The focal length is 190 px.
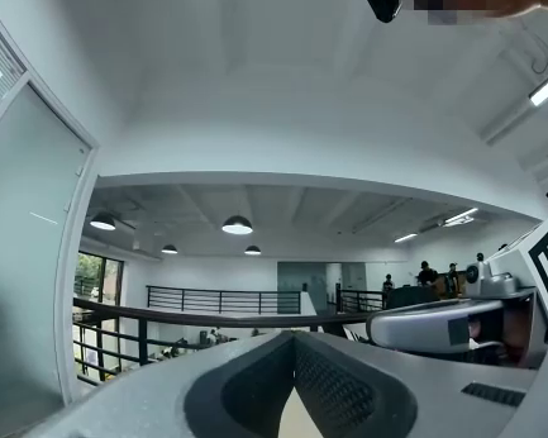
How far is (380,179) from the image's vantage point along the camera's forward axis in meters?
1.644

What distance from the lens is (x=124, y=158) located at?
1638 mm

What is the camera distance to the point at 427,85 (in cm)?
198.8

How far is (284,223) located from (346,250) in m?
2.616

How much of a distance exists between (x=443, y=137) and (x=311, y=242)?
18.150 ft

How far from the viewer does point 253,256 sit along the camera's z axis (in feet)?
23.006

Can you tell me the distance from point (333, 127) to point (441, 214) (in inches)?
228.68

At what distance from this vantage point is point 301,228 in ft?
23.372

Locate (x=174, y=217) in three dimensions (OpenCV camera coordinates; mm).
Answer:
(-3042, -96, 5542)

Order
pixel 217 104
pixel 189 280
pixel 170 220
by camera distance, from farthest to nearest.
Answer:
pixel 189 280, pixel 170 220, pixel 217 104

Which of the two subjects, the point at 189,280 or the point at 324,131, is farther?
the point at 189,280

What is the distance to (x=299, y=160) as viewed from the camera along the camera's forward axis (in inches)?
65.30

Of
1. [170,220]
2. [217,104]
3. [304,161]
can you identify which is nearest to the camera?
[304,161]

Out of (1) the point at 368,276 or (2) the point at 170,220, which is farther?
(1) the point at 368,276

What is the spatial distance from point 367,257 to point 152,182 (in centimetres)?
734.2

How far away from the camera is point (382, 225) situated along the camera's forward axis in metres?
6.374

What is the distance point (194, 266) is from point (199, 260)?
0.308 m

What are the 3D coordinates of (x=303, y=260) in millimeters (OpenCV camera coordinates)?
(1062, 1510, 6820)

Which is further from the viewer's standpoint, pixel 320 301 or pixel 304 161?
pixel 320 301

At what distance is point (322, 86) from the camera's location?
6.458 ft

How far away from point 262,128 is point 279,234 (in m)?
5.472

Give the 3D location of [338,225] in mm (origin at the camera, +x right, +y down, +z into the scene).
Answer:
(2386, 236, 6813)

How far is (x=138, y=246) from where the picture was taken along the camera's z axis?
13.276 ft
